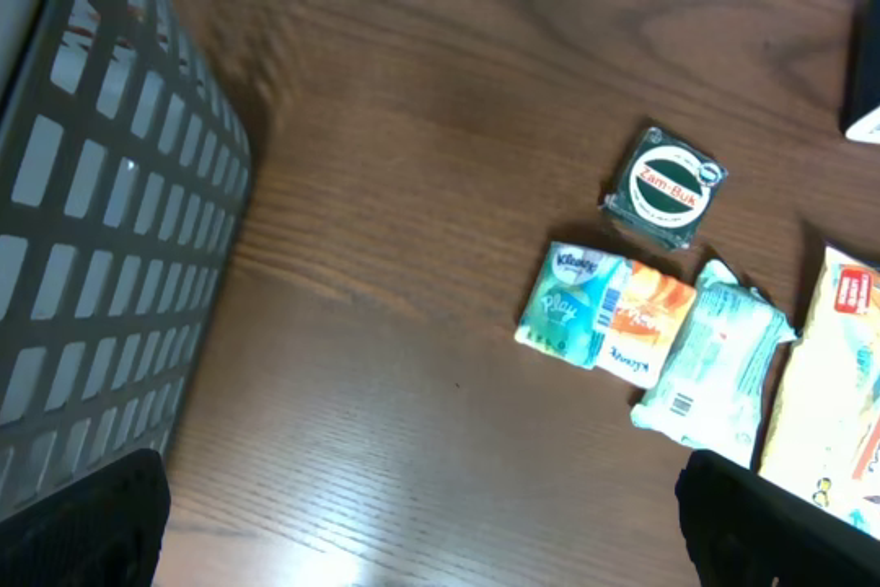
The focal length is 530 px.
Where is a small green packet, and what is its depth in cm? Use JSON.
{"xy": [668, 181], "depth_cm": 35.8}
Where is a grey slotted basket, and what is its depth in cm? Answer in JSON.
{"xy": [49, 344], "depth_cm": 19.1}
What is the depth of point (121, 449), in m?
0.28
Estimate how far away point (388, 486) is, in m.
0.38
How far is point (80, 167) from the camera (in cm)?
17.9
